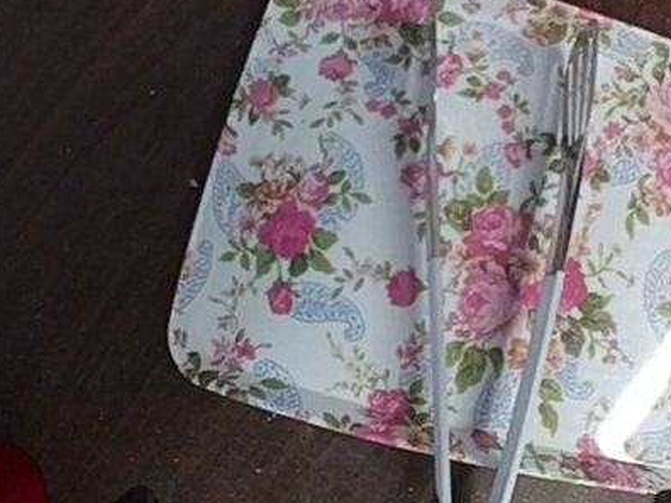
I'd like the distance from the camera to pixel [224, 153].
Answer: 247 mm
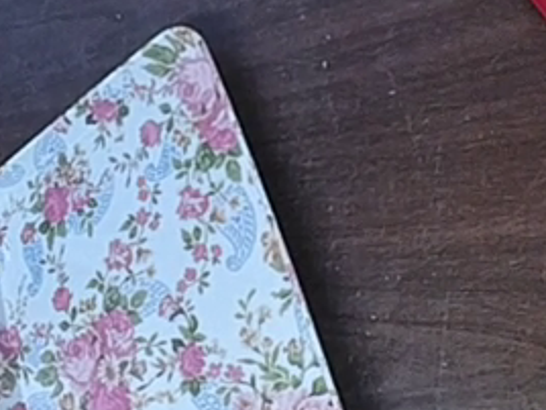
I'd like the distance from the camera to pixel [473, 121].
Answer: 269 mm
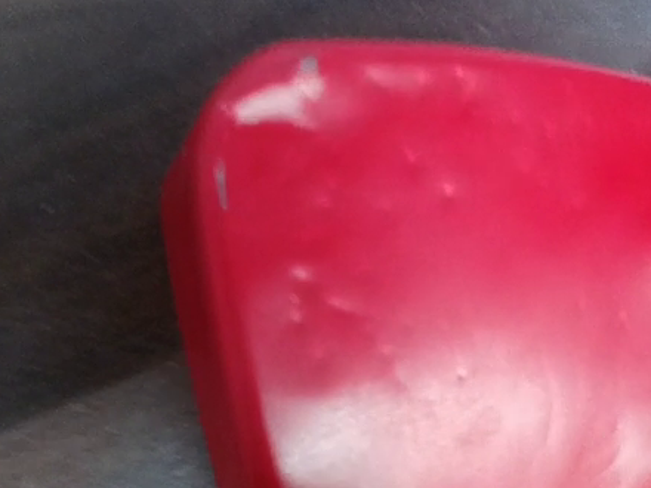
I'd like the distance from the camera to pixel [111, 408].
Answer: 125 mm
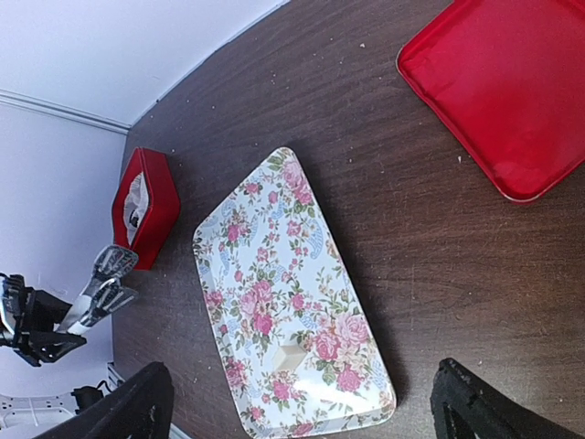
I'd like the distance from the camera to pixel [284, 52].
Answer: 386 mm
